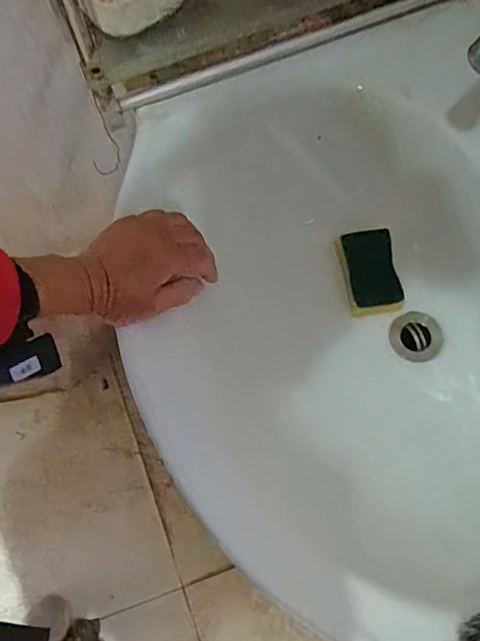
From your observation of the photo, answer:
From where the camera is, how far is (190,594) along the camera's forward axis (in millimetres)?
1092

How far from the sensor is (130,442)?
3.985 ft

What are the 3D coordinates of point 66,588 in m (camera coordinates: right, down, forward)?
(-0.366, 0.565, 1.104)

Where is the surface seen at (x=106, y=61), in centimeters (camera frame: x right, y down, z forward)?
(-12.5, -23.5, 55.0)

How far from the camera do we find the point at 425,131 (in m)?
0.593

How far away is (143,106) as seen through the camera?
0.580 m

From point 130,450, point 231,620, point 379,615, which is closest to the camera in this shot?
point 379,615

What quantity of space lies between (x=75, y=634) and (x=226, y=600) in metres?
0.315

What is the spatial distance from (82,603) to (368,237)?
0.937 m

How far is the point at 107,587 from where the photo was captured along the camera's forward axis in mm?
1103

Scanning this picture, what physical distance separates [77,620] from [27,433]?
420 mm

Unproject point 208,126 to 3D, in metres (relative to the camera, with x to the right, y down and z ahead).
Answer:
(-0.033, -0.189, 0.586)

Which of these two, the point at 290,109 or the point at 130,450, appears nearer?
the point at 290,109

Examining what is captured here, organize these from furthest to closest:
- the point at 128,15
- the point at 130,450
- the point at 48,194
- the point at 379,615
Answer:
the point at 130,450
the point at 48,194
the point at 128,15
the point at 379,615

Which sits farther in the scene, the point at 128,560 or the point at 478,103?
the point at 128,560

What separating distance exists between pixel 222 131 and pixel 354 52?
159 mm

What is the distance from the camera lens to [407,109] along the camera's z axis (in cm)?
59.2

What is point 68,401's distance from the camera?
1251 millimetres

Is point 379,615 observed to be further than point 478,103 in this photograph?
No

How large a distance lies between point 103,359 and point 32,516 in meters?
0.378

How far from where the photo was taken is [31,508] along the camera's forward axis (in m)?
1.181

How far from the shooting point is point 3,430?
1230 mm

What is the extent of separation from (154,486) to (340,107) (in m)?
0.875
